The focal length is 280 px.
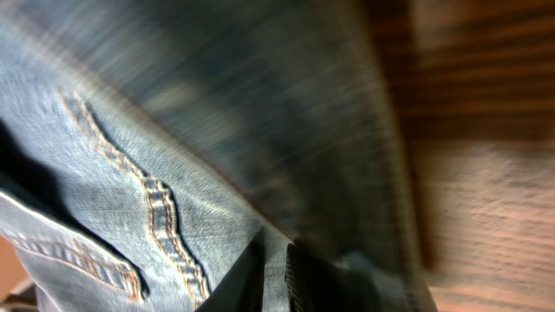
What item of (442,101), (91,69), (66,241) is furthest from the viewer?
(66,241)

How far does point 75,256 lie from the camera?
5.33 inches

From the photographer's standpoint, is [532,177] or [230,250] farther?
[230,250]

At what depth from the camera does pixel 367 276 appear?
0.299ft

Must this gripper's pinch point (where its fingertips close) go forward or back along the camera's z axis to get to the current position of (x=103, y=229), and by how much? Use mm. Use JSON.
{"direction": "forward", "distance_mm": 26}

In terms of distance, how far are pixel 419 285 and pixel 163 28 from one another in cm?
11.3

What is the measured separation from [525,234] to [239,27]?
9.1 cm

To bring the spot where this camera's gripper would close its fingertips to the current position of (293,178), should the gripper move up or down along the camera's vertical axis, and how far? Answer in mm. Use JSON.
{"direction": "up", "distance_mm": 28}

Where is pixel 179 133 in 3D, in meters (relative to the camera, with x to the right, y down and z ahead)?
(-0.029, -0.006, 0.085)

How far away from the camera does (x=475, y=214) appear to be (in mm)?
76

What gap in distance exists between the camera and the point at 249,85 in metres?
0.074

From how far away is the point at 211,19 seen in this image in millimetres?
68

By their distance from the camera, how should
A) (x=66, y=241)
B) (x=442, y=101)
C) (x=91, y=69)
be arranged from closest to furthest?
1. (x=442, y=101)
2. (x=91, y=69)
3. (x=66, y=241)

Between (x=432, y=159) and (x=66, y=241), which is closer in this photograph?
(x=432, y=159)

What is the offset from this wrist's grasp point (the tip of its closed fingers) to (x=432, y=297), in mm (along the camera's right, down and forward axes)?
(56, 16, 5)

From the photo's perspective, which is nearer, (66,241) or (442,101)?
(442,101)

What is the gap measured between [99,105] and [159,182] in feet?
0.102

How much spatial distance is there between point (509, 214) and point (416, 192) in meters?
0.022

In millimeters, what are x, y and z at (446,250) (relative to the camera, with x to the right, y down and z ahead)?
(54, 30, 88)

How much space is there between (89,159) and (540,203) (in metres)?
0.139

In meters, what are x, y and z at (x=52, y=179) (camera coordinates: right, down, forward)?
(-0.099, 0.011, 0.124)

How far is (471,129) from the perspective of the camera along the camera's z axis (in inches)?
2.57

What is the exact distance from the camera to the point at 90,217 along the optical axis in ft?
0.401

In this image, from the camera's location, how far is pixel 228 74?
0.074 metres

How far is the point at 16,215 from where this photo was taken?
140 millimetres

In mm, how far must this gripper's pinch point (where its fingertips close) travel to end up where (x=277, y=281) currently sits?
8
